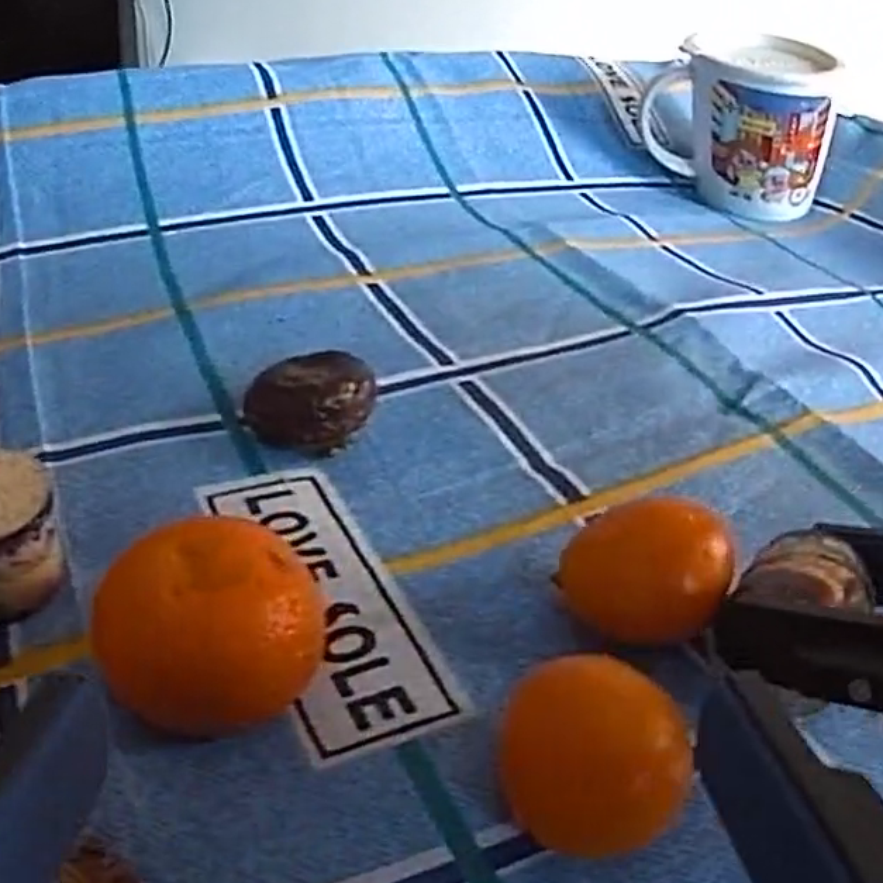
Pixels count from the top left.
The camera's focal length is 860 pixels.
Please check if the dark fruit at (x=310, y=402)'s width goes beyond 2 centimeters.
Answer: Yes
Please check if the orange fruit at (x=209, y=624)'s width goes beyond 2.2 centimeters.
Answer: Yes
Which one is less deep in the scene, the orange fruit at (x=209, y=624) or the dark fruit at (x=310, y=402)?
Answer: Going with the orange fruit.
